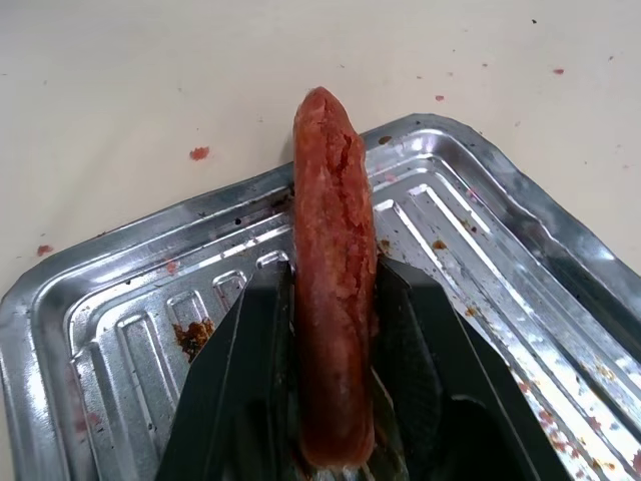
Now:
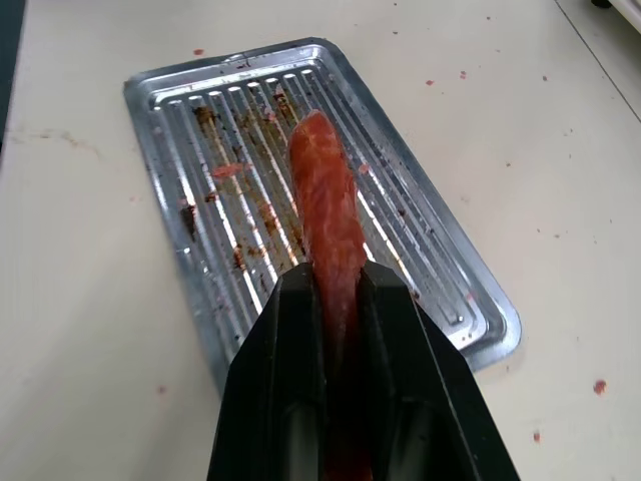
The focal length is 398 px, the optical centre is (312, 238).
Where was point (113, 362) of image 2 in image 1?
out of view
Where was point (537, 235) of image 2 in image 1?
out of view
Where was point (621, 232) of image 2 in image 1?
out of view
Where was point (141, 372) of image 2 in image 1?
out of view
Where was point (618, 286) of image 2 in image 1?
out of view
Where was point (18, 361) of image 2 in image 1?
out of view
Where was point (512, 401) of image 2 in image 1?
out of view
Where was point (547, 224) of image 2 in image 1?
out of view
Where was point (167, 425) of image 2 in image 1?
out of view
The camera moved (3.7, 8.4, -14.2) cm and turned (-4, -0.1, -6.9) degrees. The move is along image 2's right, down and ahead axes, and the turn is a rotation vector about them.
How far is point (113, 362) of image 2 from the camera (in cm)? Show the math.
In image 1: out of view, so can't triangulate
Estimated depth ≈ 16.5 cm
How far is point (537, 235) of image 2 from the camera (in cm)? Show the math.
In image 1: out of view, so can't triangulate
Estimated depth ≈ 22.1 cm
